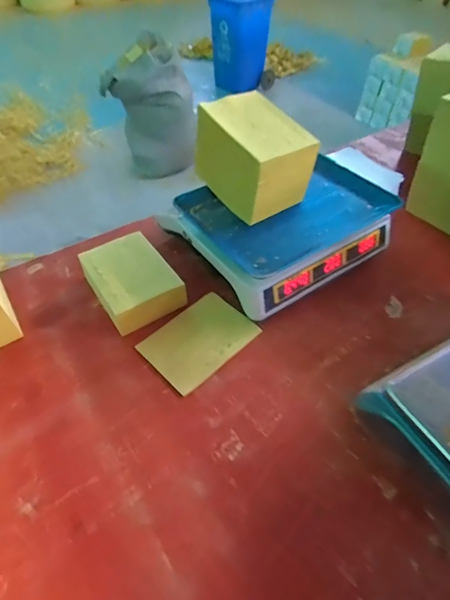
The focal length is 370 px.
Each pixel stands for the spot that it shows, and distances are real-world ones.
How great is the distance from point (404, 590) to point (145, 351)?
0.41 meters

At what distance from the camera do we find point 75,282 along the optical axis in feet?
2.13

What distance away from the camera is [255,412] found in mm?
493

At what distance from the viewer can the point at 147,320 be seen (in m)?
0.57

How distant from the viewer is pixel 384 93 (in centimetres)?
237.7

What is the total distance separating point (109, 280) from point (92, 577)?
37.1 centimetres

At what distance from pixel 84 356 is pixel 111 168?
2104 mm

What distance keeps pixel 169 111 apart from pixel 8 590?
2.12m

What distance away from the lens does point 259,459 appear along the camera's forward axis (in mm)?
456

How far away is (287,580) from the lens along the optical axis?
375 mm

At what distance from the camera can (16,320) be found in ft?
1.93

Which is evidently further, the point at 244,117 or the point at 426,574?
the point at 244,117

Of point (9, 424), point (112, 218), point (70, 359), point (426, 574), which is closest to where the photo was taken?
point (426, 574)

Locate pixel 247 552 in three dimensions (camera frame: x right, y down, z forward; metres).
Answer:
(0.024, 0.266, 0.390)

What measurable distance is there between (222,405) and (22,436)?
258 mm

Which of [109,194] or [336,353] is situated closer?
[336,353]

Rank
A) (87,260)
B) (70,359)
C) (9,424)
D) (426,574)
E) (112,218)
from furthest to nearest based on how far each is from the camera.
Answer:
(112,218) → (87,260) → (70,359) → (9,424) → (426,574)

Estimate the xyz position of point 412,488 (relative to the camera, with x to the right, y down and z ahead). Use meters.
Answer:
(0.212, 0.213, 0.418)

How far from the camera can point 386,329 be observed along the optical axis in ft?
1.92

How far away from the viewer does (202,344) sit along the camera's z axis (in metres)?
0.56

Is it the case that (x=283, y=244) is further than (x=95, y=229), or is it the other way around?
(x=95, y=229)

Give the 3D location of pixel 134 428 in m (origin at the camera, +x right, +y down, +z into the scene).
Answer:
(-0.117, 0.167, 0.479)

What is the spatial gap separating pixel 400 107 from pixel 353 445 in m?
2.47
